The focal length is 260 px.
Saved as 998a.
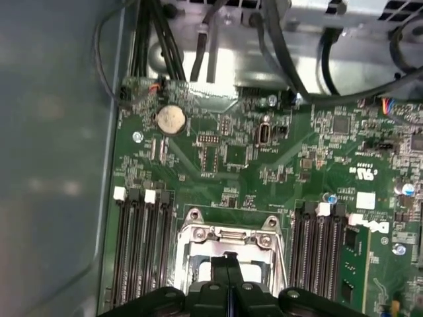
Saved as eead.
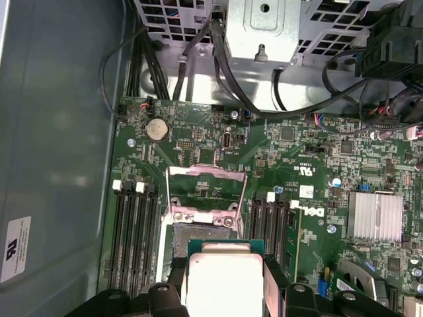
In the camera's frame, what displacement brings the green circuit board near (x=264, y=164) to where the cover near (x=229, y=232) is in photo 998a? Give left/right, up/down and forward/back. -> left: 2.6cm, down: 4.7cm and back: 0.8cm
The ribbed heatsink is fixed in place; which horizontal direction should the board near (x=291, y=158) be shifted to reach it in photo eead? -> right
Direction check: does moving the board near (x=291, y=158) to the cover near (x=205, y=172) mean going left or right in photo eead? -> left
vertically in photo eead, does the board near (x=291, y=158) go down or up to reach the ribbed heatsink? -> down
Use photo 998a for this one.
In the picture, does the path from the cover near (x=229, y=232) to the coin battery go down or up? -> up
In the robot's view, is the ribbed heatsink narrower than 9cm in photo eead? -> yes
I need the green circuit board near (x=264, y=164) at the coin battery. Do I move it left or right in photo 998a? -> left
